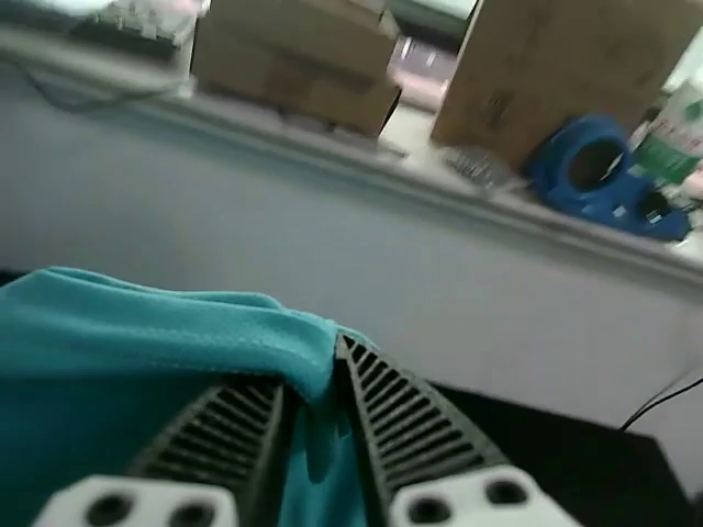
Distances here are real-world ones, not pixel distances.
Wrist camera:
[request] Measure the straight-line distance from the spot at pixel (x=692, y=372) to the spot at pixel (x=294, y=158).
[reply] About 547 millimetres.
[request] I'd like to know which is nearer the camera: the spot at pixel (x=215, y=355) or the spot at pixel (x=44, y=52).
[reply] The spot at pixel (x=215, y=355).
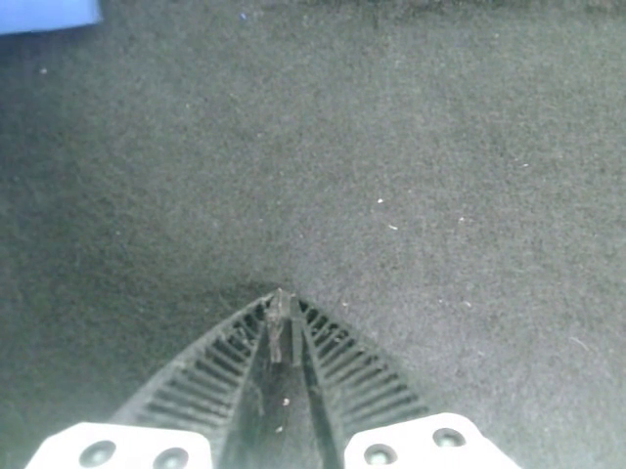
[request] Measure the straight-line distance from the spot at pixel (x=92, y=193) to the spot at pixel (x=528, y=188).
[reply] About 137 millimetres.
